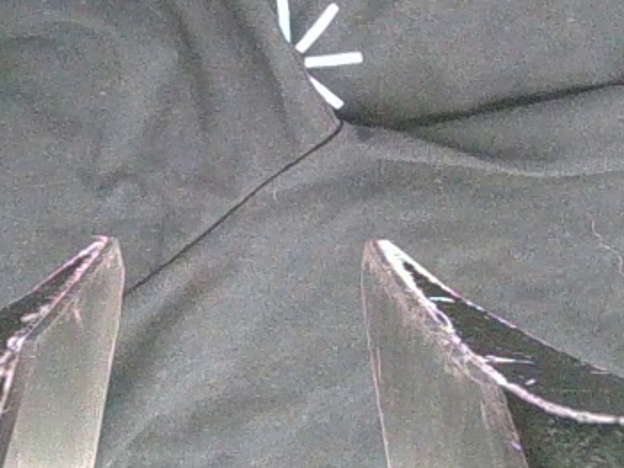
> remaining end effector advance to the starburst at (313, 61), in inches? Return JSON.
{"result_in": 4.3}
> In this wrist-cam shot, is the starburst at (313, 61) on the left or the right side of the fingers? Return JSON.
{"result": "right"}
